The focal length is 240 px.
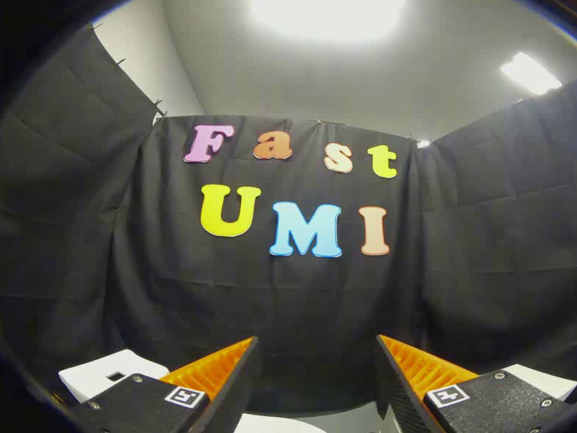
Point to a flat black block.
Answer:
(143, 412)

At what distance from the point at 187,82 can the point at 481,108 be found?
360.2 centimetres

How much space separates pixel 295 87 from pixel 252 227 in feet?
7.347

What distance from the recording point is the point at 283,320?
3.435 feet

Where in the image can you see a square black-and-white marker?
[185, 396]

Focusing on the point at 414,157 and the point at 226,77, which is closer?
the point at 414,157

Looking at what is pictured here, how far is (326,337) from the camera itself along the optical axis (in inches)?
40.54

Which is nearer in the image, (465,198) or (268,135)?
(465,198)

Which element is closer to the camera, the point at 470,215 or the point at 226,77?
the point at 470,215

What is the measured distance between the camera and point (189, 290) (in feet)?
3.518

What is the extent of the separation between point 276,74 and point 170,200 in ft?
7.050

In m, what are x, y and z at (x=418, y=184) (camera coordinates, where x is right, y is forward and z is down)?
(0.812, 1.348, -0.256)

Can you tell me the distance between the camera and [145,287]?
41.23 inches

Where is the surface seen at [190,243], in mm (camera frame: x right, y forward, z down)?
(-513, 1164, 149)

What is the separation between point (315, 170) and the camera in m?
1.390

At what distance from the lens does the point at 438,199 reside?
3.794 ft

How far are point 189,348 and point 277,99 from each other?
3.046 metres

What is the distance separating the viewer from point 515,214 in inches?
26.14

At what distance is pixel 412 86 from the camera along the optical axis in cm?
198.0
